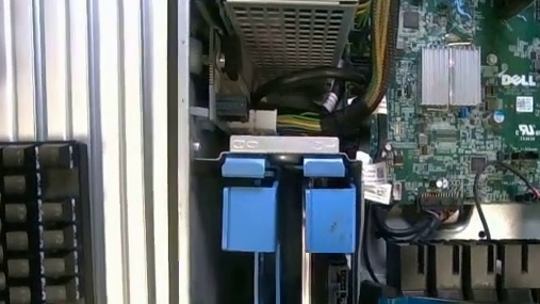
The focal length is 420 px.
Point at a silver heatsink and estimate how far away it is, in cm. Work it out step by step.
Pixel: (450, 69)
Endpoints: (420, 76), (480, 76)
Span in pixels = 480 - 420 = 60 px
Actual span ≈ 4.4 cm
Depth = focal length · actual span / span in pixels = 420 · 4.4 / 60 = 30.8 cm
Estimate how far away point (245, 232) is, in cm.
17.1
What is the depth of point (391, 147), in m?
0.312
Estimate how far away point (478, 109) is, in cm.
31.4
